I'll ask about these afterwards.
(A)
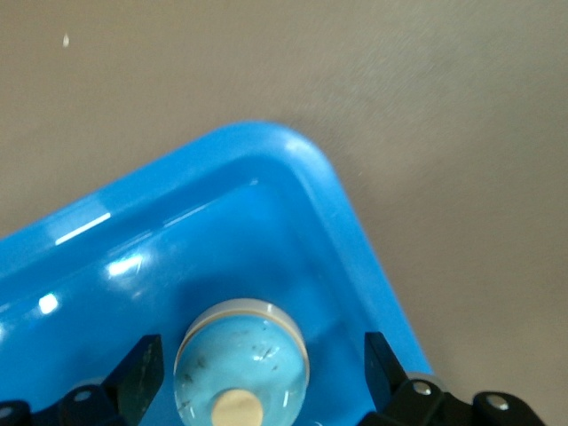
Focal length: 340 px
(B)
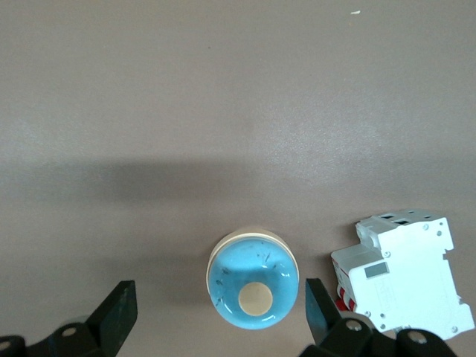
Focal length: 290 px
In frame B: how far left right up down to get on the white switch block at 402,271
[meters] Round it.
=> 0.11 m to the right; 0.00 m up.
